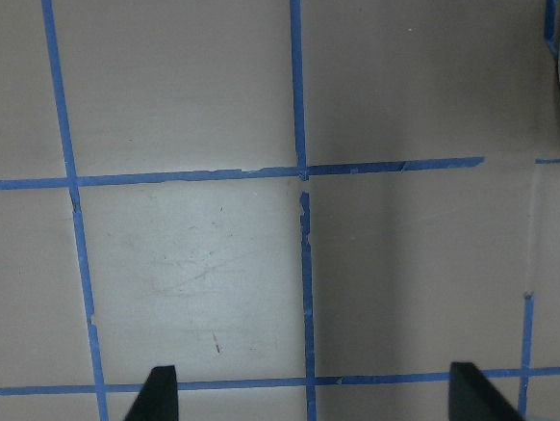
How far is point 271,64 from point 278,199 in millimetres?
134

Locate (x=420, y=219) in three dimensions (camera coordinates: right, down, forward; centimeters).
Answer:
(14.5, 0.9, 46.4)

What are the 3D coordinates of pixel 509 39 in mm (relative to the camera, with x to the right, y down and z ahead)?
(220, -164, 430)

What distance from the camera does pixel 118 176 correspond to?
455 millimetres

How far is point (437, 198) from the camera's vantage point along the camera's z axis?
46.0 cm

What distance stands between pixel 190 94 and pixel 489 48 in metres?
0.293

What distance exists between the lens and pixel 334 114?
0.444 metres

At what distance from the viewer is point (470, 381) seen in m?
0.130

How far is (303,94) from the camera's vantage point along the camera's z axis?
0.440m

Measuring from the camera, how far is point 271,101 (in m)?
0.442

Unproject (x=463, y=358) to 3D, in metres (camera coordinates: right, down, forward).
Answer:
(0.203, 0.164, 0.495)

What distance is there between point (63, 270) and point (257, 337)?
0.727 feet

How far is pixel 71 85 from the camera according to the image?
1.438 feet

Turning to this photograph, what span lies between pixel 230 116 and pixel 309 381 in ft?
0.990

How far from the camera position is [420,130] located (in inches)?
17.60

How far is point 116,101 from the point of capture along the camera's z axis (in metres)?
0.441

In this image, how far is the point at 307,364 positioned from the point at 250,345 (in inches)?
2.64

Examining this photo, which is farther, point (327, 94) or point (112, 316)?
point (112, 316)

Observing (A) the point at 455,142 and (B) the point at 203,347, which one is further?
(B) the point at 203,347

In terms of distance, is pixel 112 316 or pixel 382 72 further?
pixel 112 316

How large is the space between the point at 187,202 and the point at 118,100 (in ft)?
0.396
